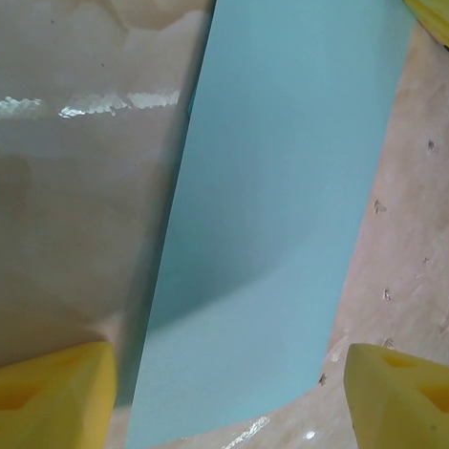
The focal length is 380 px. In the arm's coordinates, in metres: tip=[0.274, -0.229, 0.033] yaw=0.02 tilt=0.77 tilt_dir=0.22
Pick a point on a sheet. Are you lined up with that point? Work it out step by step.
Sheet: at (282, 210)
Spot straight below the gripper: (182, 326)
Gap right in the picture ≈ 0.041 m
Gap up in the picture ≈ 0.027 m
Picture right, in the arm's axes = (cos(yaw), sin(yaw)) = (cos(0.02), sin(0.02)) = (1.000, 0.020)
Picture up, in the arm's axes = (-sin(yaw), cos(yaw)) = (-0.020, 1.000)
Move = gap right * picture right + gap up * picture up = 0.041 * (1.000, 0.020) + 0.027 * (-0.020, 1.000) = (0.040, 0.028) m
Target = tip + move = (0.274, -0.229) + (0.040, 0.028) = (0.314, -0.201) m
Distance to move = sqrt(0.040^2 + 0.028^2) = 0.049 m
Lined up (within 0.02 m)? 0.049 >= 0.02, so no
